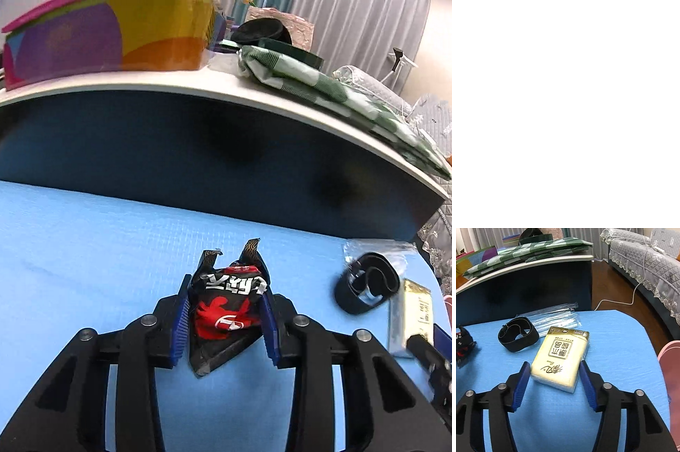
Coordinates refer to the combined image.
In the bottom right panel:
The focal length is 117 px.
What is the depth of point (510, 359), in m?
0.162
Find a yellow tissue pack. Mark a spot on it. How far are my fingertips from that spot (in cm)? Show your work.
Where the fingertips would meet: at (555, 368), depth ~ 12.9 cm
Yellow tissue pack: at (561, 361), depth ~ 11.9 cm
Ahead = object depth - fingertip depth = 11.9 - 12.9 = -1.0 cm
Right of the fingertips ~ 0.6 cm
Down from the fingertips ~ -1.0 cm
Distance = sqrt(ahead**2 + right**2 + down**2) = sqrt((-1.0)**2 + 0.6**2 + (-1.0)**2) = 1.5 cm
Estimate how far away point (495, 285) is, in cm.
17.2
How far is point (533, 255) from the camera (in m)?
0.152
